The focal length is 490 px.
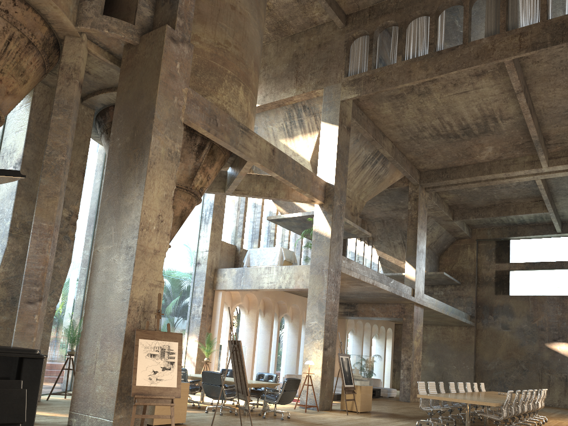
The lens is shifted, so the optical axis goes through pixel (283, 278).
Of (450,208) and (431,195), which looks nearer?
(431,195)

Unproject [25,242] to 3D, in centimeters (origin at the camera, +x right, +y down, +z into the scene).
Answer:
(-502, -71, 946)

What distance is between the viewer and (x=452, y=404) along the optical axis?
13171mm

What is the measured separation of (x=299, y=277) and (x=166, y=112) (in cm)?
738

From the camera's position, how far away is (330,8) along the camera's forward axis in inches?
544

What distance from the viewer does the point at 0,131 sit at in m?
34.2

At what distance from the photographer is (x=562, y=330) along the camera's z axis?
24609 millimetres

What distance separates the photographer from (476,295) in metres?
27.1

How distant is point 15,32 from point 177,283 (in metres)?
49.8

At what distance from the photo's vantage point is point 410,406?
17.0 metres

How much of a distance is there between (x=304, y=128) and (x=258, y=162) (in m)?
5.20

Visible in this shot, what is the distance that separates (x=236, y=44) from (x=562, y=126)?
1112cm

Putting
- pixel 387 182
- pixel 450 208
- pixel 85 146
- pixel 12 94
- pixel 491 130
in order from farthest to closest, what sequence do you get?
pixel 450 208 > pixel 387 182 > pixel 491 130 > pixel 85 146 > pixel 12 94

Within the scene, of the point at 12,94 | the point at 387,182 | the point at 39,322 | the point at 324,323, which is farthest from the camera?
the point at 387,182

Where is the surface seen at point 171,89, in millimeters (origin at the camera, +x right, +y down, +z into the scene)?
(-1843, -3091, 7958)

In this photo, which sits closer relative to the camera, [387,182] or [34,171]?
[34,171]

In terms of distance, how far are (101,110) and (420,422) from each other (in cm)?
1010

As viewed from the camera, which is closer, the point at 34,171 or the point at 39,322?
the point at 39,322

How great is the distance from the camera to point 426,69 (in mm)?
12786

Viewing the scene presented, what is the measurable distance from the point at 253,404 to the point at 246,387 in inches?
141

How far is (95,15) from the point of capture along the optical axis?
801 centimetres

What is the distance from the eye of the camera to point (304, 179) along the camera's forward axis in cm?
1297

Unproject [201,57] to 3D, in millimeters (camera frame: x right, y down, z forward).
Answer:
(-1741, -4650, 10234)
